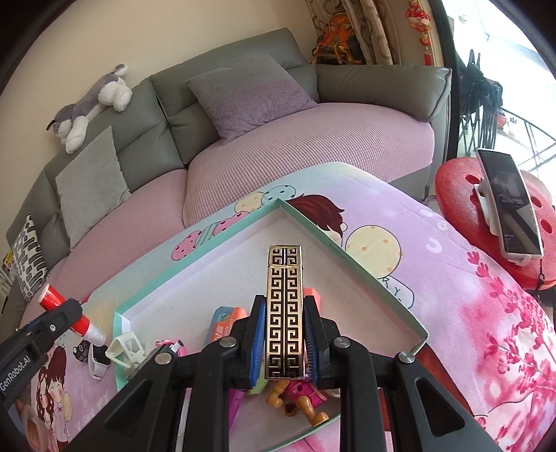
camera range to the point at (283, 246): 0.135 metres
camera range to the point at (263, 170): 0.449 metres
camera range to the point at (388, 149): 0.478 metres
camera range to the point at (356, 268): 0.183 metres
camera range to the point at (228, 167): 0.496 metres
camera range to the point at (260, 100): 0.659 metres
